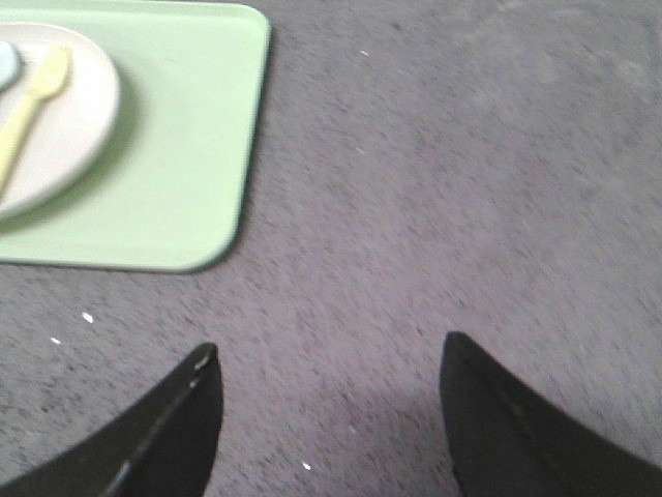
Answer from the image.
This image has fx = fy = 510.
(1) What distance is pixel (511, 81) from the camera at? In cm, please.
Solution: About 42.5 centimeters from the camera.
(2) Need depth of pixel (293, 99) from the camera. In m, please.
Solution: Looks like 0.413 meters.
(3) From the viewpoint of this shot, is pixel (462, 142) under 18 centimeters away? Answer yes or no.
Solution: no
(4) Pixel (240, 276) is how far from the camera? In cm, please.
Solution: 32.6 centimeters from the camera.
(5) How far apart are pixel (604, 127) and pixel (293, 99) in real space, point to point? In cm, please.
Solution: approx 24.3 centimeters
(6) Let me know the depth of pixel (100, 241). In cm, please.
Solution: The depth is 33.7 centimeters.
